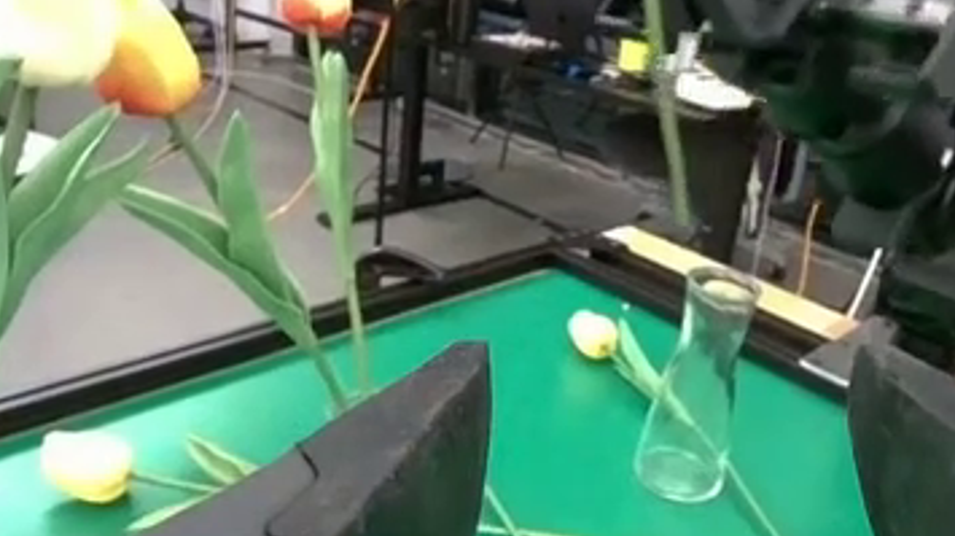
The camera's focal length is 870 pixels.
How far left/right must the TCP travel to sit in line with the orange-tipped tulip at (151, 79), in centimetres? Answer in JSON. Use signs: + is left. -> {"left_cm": 13}
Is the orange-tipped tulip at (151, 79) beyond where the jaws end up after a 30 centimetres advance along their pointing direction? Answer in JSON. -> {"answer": false}
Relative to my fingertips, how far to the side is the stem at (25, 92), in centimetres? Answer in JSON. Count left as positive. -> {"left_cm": 15}
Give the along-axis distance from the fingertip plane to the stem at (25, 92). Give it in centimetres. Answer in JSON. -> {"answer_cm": 12}
